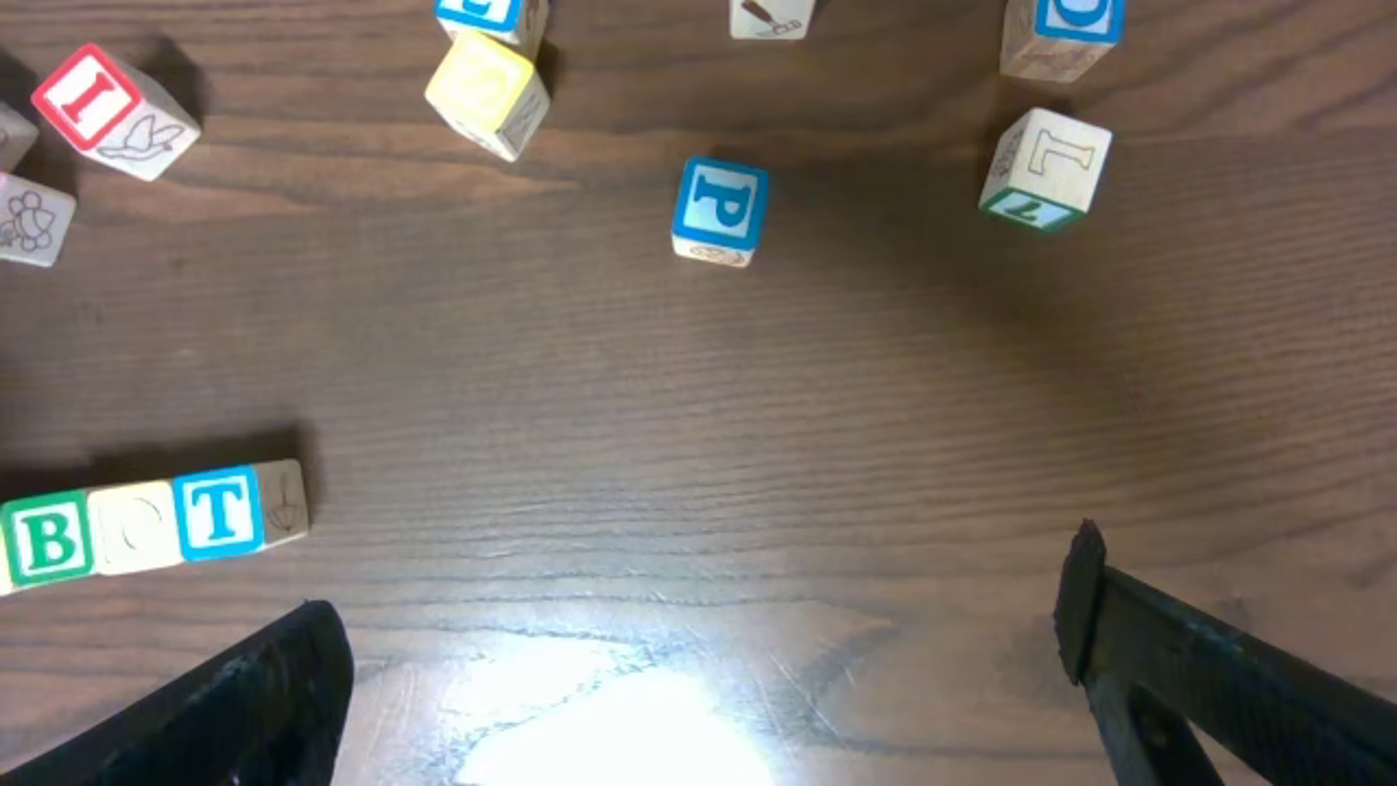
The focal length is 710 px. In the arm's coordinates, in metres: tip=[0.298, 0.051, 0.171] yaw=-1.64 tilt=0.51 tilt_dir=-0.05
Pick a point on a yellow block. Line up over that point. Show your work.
Yellow block: at (483, 77)
Where the gripper would land: (697, 517)
Offset right in the picture ≈ -0.078 m
Offset up in the picture ≈ 0.158 m
Picture right, in the arm's axes = (cos(yaw), sin(yaw)) = (cos(-1.64), sin(-1.64)) = (-0.069, -0.998)
Picture up, in the arm's axes = (-sin(yaw), cos(yaw)) = (0.998, -0.069)
Move = offset right · picture right + offset up · picture up = -0.078 · (-0.069, -0.998) + 0.158 · (0.998, -0.069) = (0.163, 0.067) m
Goal = tip + move = (0.298, 0.051) + (0.163, 0.067) = (0.461, 0.118) m
Distance to move = √(0.163² + 0.067²) = 0.176 m
Lined up before moving (within 0.02 m)? 0.176 ≥ 0.02, so no
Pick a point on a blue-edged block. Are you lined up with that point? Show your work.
Blue-edged block: at (721, 210)
Where the gripper would land: (697, 517)
Offset right in the picture ≈ 0.007 m
Offset up in the picture ≈ 0.111 m
Picture right, in the arm's axes = (cos(yaw), sin(yaw)) = (cos(-1.64), sin(-1.64)) = (-0.069, -0.998)
Picture up, in the arm's axes = (-sin(yaw), cos(yaw)) = (0.998, -0.069)
Move = offset right · picture right + offset up · picture up = 0.007 · (-0.069, -0.998) + 0.111 · (0.998, -0.069) = (0.110, -0.015) m
Goal = tip + move = (0.298, 0.051) + (0.110, -0.015) = (0.408, 0.036) m
Distance to move = √(0.110² + (-0.015)²) = 0.111 m
Lined up (within 0.02 m)? 0.111 ≥ 0.02, so no
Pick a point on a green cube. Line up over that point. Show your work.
Green cube: at (46, 525)
Where the gripper would land: (697, 517)
Offset right in the picture ≈ -0.227 m
Offset up in the picture ≈ -0.003 m
Picture right, in the arm's axes = (cos(yaw), sin(yaw)) = (cos(-1.64), sin(-1.64)) = (-0.069, -0.998)
Picture up, in the arm's axes = (-sin(yaw), cos(yaw)) = (0.998, -0.069)
Move = offset right · picture right + offset up · picture up = -0.227 · (-0.069, -0.998) + (-0.003) · (0.998, -0.069) = (0.013, 0.227) m
Goal = tip + move = (0.298, 0.051) + (0.013, 0.227) = (0.311, 0.278) m
Distance to move = √(0.013² + 0.227²) = 0.227 m
Lined up before moving (within 0.02 m)? 0.227 ≥ 0.02, so no
